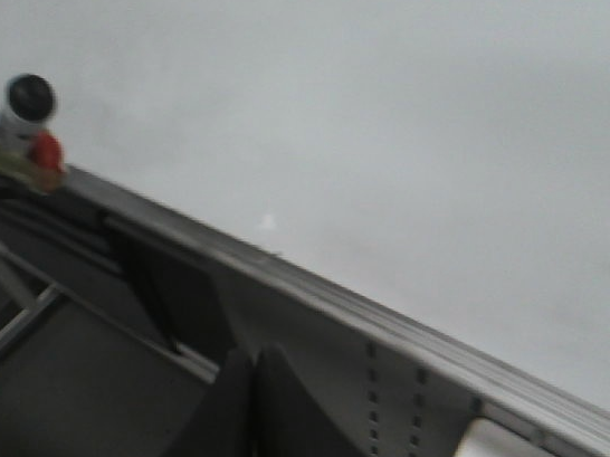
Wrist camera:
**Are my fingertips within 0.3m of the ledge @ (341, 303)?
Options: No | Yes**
Yes

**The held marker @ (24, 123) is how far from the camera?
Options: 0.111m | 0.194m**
0.194m

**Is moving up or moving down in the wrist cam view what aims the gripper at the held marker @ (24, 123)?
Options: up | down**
up

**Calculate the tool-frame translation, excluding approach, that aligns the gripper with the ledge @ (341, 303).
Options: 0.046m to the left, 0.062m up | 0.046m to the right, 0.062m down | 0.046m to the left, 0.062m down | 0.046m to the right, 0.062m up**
0.046m to the right, 0.062m down

